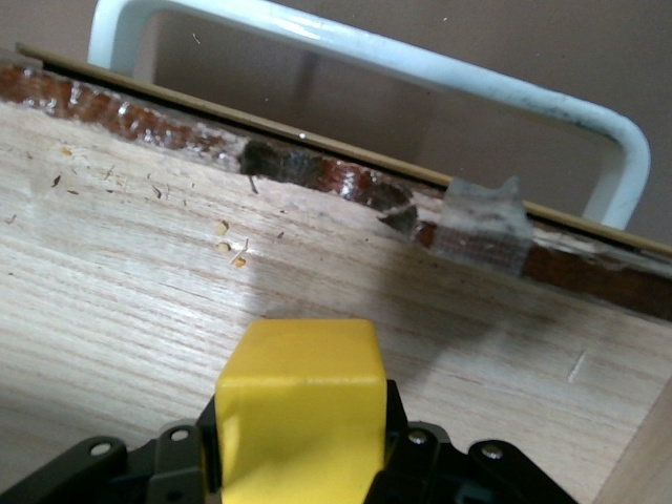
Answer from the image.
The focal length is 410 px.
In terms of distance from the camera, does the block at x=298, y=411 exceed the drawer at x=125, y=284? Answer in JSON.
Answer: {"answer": false}
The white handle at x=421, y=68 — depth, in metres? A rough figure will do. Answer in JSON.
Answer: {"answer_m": 0.11}
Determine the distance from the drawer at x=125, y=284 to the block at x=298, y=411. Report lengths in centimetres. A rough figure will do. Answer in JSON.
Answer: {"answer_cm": 10}
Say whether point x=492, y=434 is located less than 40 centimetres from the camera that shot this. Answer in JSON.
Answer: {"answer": true}
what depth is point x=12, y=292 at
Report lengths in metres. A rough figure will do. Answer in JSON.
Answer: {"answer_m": 0.18}
